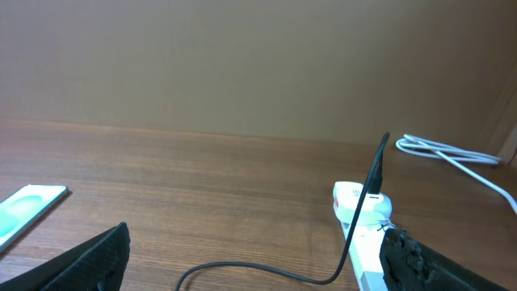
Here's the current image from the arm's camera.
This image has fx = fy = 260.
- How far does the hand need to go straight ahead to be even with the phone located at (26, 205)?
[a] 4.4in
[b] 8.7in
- [b]
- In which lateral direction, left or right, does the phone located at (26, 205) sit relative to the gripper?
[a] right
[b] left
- [b]
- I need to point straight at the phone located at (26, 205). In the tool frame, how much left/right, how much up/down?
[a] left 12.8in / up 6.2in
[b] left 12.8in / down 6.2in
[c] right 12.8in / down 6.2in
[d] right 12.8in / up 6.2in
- [b]
